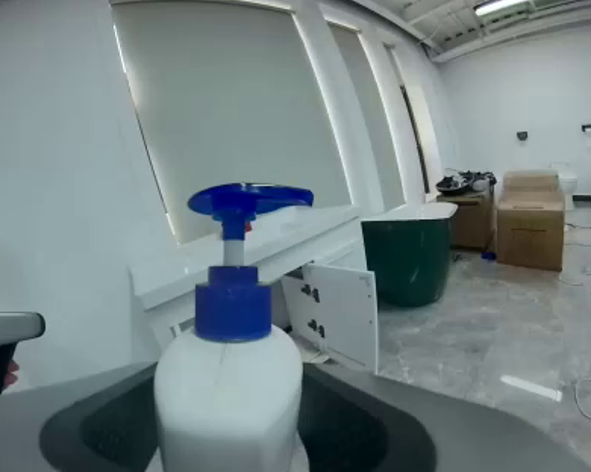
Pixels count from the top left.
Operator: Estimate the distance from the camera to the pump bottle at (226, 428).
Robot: As far as I can tell, the pump bottle at (226, 428) is 6.7 cm from the camera.
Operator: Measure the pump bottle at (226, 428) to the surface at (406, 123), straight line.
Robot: A string stretched from the pump bottle at (226, 428) to the surface at (406, 123) would measure 345.5 cm.
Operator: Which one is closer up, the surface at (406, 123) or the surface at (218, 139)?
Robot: The surface at (406, 123) and the surface at (218, 139) differ in depth, and the closer of them is the surface at (218, 139).
